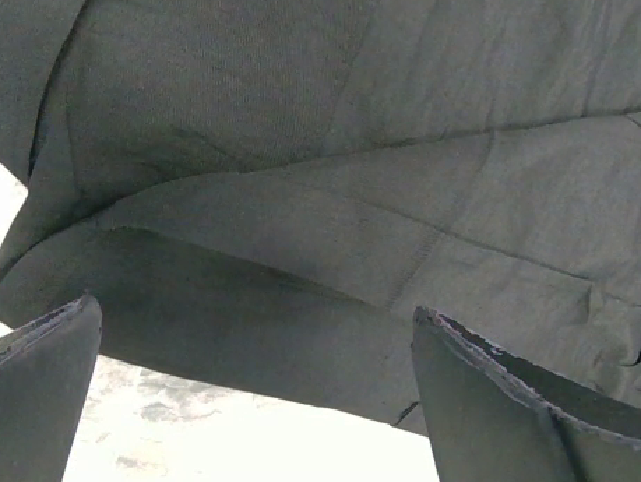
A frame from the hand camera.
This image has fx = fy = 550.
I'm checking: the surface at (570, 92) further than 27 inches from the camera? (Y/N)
N
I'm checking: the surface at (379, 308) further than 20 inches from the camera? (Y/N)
N
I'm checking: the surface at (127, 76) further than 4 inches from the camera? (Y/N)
Y
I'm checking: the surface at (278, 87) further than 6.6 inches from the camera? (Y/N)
Y
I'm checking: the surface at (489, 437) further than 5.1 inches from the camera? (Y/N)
N
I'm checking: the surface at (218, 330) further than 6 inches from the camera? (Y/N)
Y
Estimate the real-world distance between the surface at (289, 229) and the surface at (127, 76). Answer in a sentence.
The straight-line distance between the surface at (289, 229) and the surface at (127, 76) is 3.6 inches.
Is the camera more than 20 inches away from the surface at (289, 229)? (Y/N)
N
